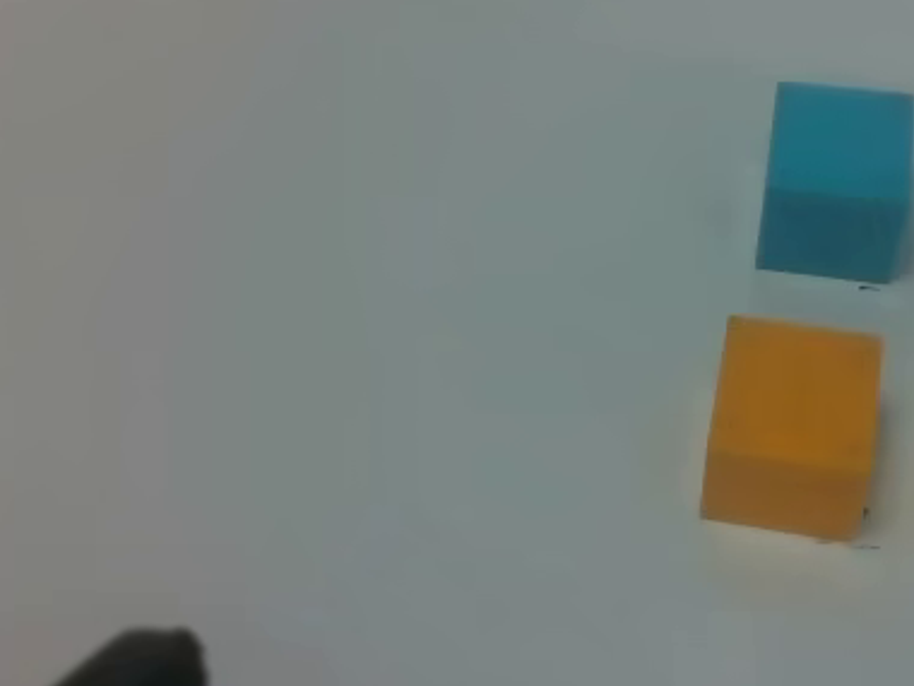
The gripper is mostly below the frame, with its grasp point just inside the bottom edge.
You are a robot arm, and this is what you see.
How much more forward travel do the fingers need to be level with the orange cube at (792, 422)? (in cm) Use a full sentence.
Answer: Along where the gripper points, the separation between its tips and the orange cube at (792, 422) is 21.3cm.
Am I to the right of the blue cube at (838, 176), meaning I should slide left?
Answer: No
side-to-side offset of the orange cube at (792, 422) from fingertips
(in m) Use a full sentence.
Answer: For the fingers to line up with the orange cube at (792, 422), the hand should shift 0.042m to the right.
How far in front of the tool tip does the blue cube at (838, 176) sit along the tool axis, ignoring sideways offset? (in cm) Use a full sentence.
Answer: Depth-wise, along the approach, the blue cube at (838, 176) lies in front of the fingers by 27.6cm.
